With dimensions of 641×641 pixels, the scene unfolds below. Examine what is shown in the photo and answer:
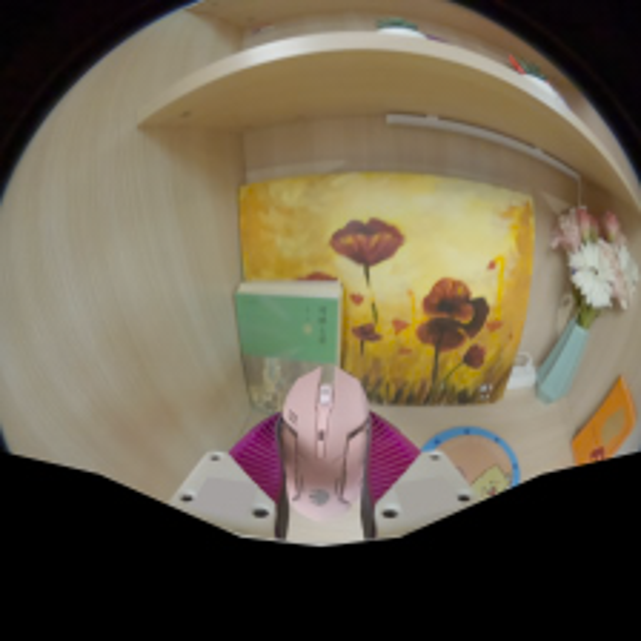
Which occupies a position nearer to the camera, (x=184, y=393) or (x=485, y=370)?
(x=184, y=393)

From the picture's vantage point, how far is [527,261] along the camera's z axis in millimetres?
290

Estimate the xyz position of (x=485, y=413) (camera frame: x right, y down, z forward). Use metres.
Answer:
(0.324, 0.186, 0.390)

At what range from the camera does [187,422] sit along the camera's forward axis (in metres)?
0.275

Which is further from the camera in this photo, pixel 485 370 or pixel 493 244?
pixel 485 370

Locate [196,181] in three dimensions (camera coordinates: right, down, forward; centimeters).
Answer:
(-16.4, -18.1, 26.1)

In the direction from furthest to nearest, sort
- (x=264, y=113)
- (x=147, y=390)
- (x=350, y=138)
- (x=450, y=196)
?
(x=350, y=138)
(x=450, y=196)
(x=264, y=113)
(x=147, y=390)

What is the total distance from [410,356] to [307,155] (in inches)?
14.68

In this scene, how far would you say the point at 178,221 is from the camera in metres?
0.248

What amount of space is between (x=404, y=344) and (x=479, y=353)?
139mm

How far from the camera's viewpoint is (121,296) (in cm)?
18.0

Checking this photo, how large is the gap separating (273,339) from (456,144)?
0.445 metres

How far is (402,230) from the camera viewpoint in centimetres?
33.1

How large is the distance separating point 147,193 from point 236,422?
382 mm

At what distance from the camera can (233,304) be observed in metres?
0.394

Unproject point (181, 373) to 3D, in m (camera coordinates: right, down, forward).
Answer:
(-0.174, 0.067, 0.273)

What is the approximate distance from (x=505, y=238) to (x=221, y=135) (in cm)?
46.4

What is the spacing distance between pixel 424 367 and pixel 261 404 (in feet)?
1.005

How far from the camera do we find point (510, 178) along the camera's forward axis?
0.915 ft

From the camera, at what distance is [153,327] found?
0.741 ft

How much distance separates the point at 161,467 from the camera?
8.33 inches

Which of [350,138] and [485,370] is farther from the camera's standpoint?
[485,370]

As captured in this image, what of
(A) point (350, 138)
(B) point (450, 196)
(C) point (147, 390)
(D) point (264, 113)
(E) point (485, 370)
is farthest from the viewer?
(E) point (485, 370)
